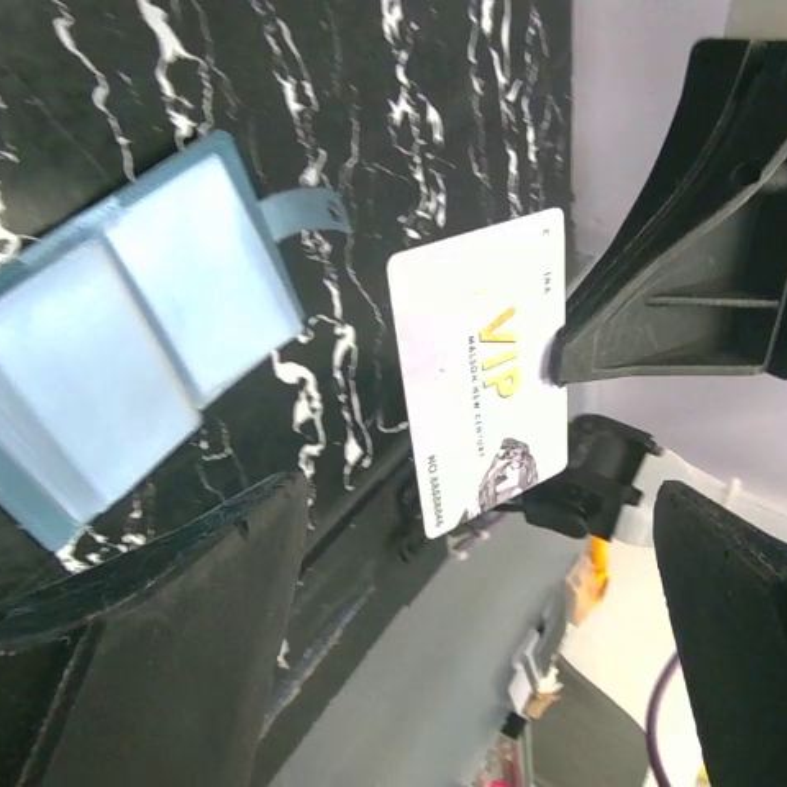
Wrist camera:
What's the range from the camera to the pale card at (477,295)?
Roughly 178mm.
